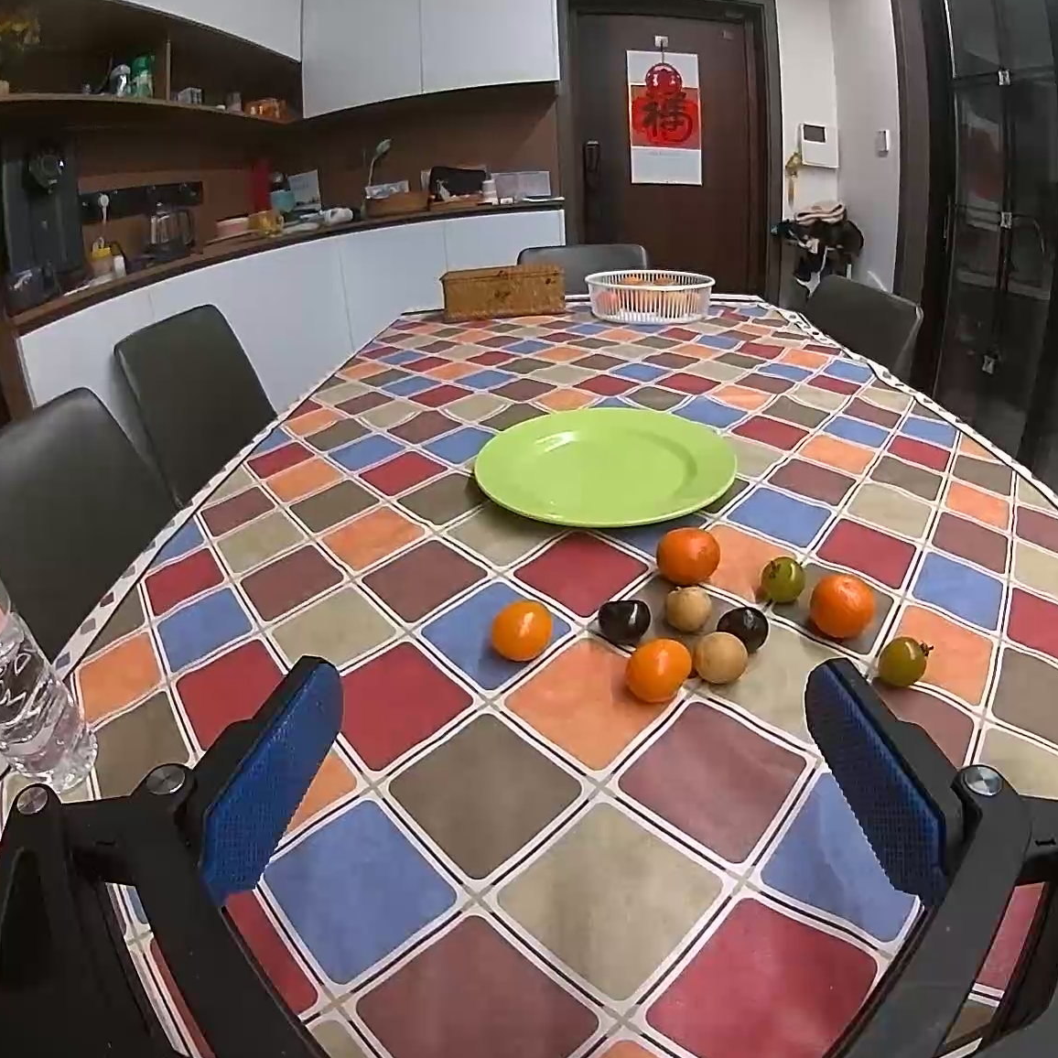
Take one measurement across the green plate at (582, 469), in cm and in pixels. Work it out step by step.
Real size ≈ 21.6 cm
Opposite edges: (474, 467), (735, 467)
Size in the image = 735 - 474 = 261 px
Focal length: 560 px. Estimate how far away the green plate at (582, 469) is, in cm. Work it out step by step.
Depth = focal length × real size / size in the image = 560 × 21.6 / 261 = 46.3 cm
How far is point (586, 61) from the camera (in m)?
1.960
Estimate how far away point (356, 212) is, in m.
2.060
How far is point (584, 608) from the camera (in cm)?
33.7
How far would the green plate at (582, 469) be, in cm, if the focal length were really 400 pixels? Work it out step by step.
Depth = focal length × real size / size in the image = 400 × 21.6 / 261 = 33.1 cm
